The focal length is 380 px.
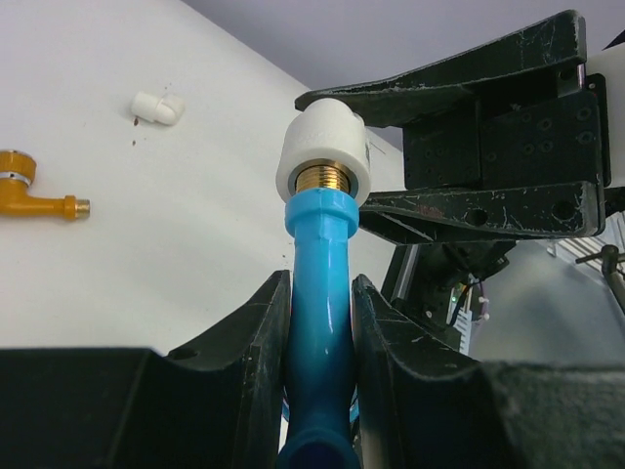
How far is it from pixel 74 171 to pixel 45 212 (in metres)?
0.07

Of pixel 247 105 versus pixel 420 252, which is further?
pixel 247 105

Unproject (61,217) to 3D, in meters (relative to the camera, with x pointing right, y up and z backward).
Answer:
(-0.280, 0.019, -0.412)

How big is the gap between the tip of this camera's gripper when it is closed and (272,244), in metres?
0.37

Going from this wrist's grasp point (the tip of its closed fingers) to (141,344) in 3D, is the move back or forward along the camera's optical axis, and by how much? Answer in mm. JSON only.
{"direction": "forward", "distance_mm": 230}

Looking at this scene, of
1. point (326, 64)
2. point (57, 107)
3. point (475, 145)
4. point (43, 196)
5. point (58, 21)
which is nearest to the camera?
point (475, 145)

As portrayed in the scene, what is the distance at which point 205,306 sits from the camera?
1.407 ft

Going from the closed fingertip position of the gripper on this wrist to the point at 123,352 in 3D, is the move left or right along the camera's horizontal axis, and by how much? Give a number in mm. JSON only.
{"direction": "left", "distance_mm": 19}

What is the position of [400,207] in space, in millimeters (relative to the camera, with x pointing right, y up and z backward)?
(37, 12, -170)

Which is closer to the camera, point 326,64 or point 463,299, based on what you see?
point 463,299

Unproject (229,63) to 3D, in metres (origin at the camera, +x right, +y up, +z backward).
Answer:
(-0.161, 0.312, -0.689)

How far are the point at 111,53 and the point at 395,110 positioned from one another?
0.57m

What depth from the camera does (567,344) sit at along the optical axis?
2.167 ft

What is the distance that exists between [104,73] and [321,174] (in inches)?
22.05

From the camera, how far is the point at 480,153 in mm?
190

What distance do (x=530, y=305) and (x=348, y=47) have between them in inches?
23.12

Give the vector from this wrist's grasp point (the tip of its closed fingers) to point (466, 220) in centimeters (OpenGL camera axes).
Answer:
(6.4, 2.6, -1.6)

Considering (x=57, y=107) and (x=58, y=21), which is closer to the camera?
(x=57, y=107)

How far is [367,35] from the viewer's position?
703 mm

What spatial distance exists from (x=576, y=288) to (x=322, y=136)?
83.1 cm

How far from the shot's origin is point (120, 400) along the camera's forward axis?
0.03 m

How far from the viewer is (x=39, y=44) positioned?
52.9 cm

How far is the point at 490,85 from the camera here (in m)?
0.17

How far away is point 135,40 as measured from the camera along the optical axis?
24.27 inches

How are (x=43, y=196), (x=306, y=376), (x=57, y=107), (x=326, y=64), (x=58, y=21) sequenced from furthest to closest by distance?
(x=326, y=64) → (x=58, y=21) → (x=57, y=107) → (x=43, y=196) → (x=306, y=376)

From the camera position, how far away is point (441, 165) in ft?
0.68

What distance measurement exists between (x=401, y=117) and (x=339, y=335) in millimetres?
137
